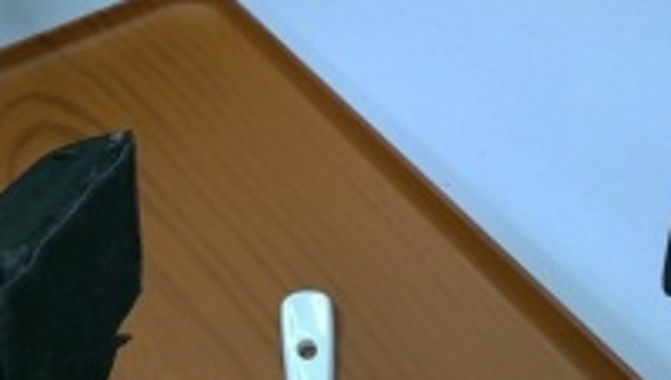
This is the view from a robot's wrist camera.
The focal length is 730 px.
How far is the spot at pixel (232, 285) from me, looking through this camera?
[A] 0.157 m
[B] 0.455 m
[C] 0.268 m
[D] 0.093 m
Answer: C
How far is the spot at pixel (539, 1) from me, looking through this camera?
[A] 0.654 m
[B] 0.377 m
Answer: B
How far is the spot at pixel (35, 135) from me, looking through this camera?
[A] 0.226 m
[B] 0.331 m
[C] 0.483 m
[D] 0.705 m
Answer: B
How far is the spot at pixel (452, 248) from me, looking through this camera?
[A] 0.133 m
[B] 0.270 m
[C] 0.551 m
Answer: B
How far is the spot at pixel (262, 131) from me, looking through this camera?
[A] 0.195 m
[B] 0.528 m
[C] 0.321 m
Answer: C
How far is the spot at pixel (225, 241) from me, looking through this camera?
[A] 0.195 m
[B] 0.281 m
Answer: B
I'm checking: the spot at pixel (38, 55) further than 0.2 m from the camera?
[A] Yes
[B] No
Answer: A
Checking: how far is the spot at pixel (232, 285) from the spot at pixel (35, 135)?
[A] 0.082 m
[B] 0.051 m
[C] 0.132 m
Answer: C
